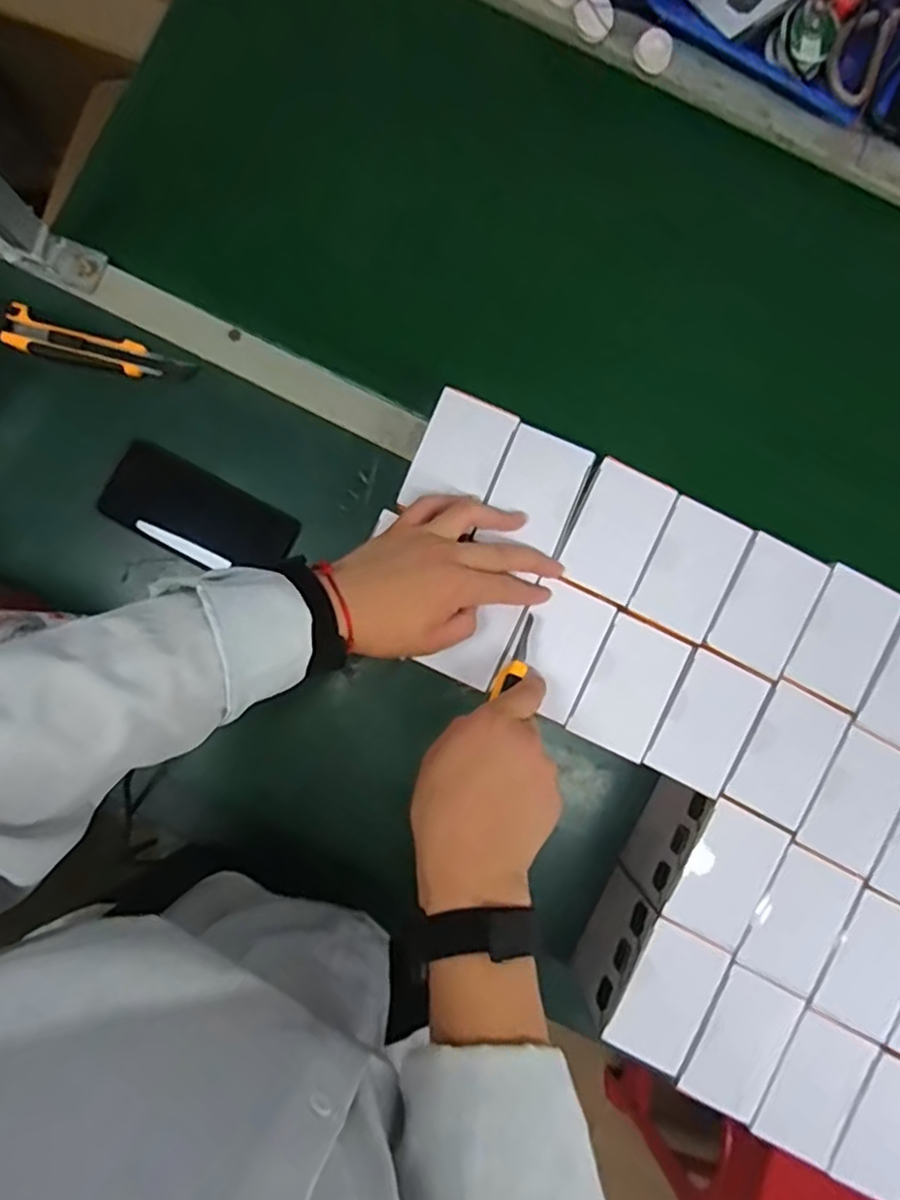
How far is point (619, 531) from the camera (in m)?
0.49
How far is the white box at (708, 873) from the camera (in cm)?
54.0
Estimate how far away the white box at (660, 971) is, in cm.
53.4
